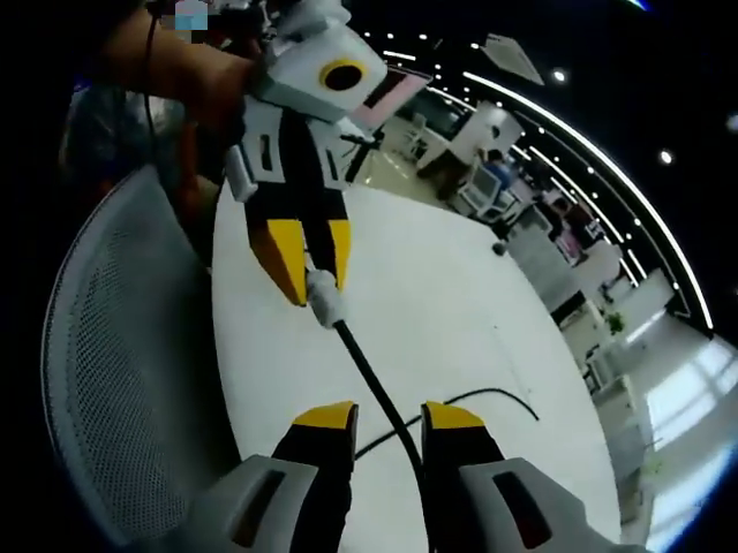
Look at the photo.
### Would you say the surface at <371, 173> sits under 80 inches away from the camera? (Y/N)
N

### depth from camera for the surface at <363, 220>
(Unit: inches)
22.8 inches

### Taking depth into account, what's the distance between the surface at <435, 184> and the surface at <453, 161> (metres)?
0.595 metres

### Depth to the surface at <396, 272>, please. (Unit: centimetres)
51.7 centimetres

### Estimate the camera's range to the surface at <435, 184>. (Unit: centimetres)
372.1 centimetres

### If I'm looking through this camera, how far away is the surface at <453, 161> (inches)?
125.3 inches

